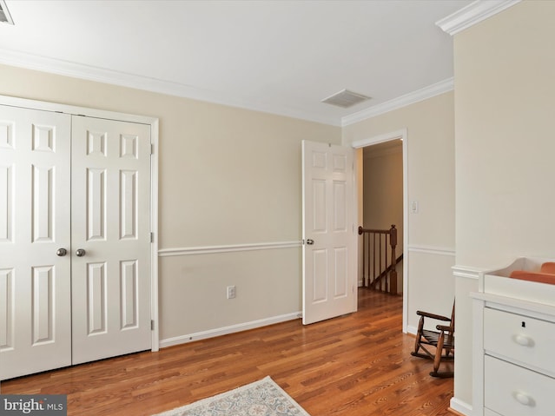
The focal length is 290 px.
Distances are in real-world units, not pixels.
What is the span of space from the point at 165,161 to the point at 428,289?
299 centimetres

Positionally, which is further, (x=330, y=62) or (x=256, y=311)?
(x=256, y=311)

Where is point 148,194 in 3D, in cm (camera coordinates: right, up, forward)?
(-123, 12, 279)

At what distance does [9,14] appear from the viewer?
1843 mm

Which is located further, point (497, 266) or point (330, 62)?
point (330, 62)

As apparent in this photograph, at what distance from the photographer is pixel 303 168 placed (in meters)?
3.49

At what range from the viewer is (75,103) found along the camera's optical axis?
99.3 inches

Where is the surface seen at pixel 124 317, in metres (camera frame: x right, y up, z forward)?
(-1.40, -1.00, 2.69)

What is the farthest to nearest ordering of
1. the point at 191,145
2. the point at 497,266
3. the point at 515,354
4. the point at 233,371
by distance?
the point at 191,145 → the point at 233,371 → the point at 497,266 → the point at 515,354

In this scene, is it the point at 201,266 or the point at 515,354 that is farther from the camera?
the point at 201,266

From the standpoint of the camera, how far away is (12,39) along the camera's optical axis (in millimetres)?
2122

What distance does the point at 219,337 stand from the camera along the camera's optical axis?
312 centimetres

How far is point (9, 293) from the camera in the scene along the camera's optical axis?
228 centimetres

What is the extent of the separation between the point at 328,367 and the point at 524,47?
2.57 meters

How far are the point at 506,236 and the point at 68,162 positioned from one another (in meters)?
3.22

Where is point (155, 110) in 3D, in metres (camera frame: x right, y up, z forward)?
(-1.19, 0.94, 2.86)

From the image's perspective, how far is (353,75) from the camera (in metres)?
2.72

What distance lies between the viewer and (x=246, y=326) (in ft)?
10.8

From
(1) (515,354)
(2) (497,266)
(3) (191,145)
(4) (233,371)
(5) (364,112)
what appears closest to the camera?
(1) (515,354)

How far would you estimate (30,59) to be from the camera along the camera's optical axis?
233 cm

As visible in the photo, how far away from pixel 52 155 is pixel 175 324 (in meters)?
1.85

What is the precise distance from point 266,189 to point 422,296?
81.2 inches

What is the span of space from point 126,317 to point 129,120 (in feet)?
5.94
